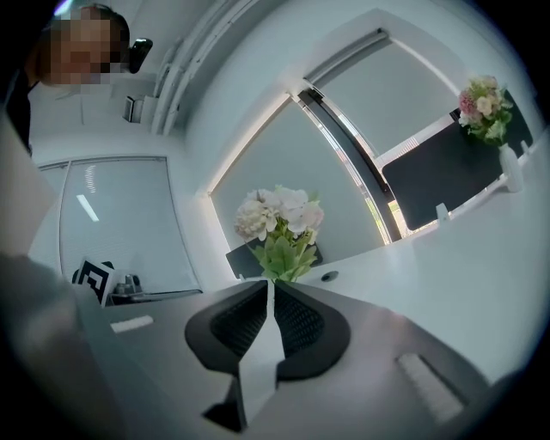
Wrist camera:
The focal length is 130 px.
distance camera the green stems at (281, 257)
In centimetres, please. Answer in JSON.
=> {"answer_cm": 15.6}
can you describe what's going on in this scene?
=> it's a fisheye view of a bright room with white walls, pipes up near the ceiling and windows with blinds pulled down. there are two bunches of flowers, one right in front of the gripper and another in a white vase off to the right. a person with a blurred-out face is at the upper left.
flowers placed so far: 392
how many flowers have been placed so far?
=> 392 flowers
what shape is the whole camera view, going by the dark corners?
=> it's round, like a circle.
